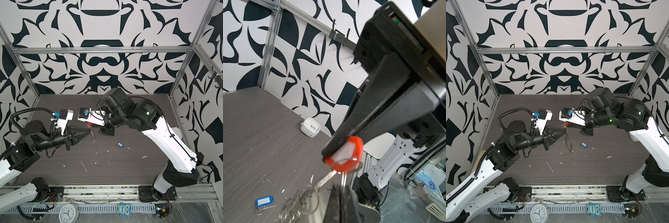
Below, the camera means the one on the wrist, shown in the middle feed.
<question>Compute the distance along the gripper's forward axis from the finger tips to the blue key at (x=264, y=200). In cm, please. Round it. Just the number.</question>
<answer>19</answer>
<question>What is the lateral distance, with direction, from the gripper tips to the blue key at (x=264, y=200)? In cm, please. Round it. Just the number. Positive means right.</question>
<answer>-22</answer>
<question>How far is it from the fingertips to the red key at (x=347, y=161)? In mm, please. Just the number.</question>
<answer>31</answer>
